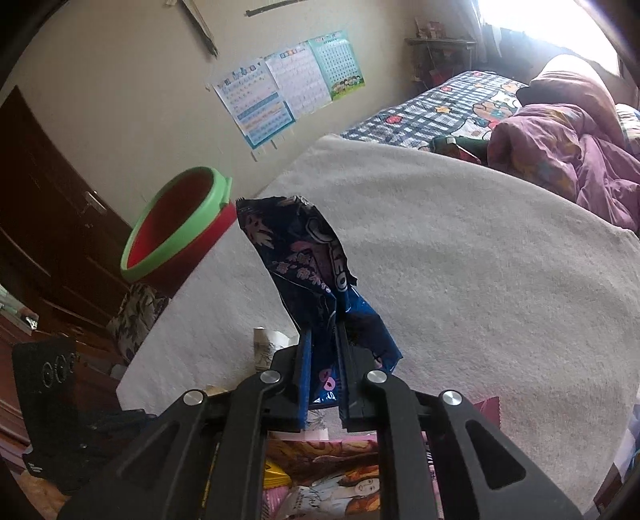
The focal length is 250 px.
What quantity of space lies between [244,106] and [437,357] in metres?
1.72

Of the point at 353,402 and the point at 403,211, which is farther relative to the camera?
the point at 403,211

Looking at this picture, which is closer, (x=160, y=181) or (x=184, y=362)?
(x=184, y=362)

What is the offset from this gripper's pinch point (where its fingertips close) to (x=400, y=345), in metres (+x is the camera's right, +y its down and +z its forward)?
(0.059, 0.020, 0.044)

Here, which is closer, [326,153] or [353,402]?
[353,402]

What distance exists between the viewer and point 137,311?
36.30 inches

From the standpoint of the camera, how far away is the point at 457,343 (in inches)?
6.20

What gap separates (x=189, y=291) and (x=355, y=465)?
10.92 inches

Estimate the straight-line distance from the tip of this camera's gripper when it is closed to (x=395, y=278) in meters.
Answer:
0.10

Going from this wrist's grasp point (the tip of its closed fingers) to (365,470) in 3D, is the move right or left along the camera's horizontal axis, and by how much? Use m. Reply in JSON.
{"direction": "right", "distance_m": 0.023}

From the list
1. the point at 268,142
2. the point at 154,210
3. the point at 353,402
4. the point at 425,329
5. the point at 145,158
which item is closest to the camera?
the point at 353,402

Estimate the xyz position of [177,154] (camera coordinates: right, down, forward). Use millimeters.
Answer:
(-904, -731, 1236)

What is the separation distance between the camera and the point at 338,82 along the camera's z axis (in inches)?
61.17

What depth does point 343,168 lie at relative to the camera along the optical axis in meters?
0.31

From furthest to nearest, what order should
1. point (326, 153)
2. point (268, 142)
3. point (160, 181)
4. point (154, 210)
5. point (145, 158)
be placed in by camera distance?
point (268, 142) > point (160, 181) > point (145, 158) > point (154, 210) > point (326, 153)

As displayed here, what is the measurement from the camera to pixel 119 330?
3.028 feet

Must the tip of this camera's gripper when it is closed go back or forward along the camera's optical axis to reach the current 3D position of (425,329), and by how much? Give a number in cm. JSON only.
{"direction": "forward", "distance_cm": 4.4}

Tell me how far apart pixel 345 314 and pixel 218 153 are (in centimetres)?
166.9

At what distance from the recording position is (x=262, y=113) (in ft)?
4.62

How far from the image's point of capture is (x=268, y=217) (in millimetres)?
96

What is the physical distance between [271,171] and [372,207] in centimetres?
166.9

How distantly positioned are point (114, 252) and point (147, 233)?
1.23 metres

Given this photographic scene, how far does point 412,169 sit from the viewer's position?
26.6 cm

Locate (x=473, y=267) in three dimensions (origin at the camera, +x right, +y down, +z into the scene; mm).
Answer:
(130, -2, 182)

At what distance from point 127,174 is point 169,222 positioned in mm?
1184

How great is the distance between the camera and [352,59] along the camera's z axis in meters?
1.47

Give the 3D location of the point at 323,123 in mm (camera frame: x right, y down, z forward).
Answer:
(18, -1177, 1723)
